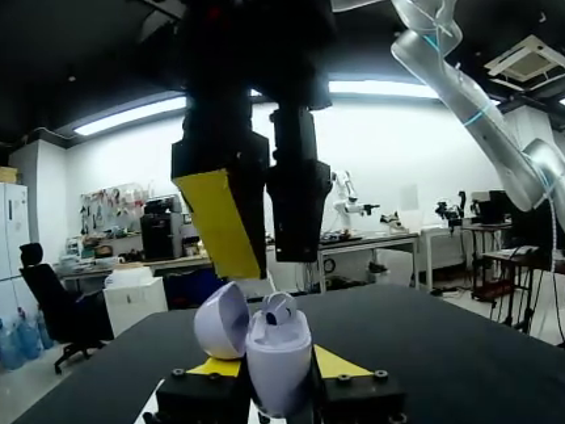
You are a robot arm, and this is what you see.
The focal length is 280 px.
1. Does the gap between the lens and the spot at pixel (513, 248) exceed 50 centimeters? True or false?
True
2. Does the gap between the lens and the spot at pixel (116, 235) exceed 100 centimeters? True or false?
True
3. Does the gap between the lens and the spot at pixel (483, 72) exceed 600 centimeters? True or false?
False
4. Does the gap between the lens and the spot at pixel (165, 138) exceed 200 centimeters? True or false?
True
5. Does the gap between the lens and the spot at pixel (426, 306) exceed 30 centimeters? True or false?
True
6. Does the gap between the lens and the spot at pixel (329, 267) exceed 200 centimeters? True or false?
True
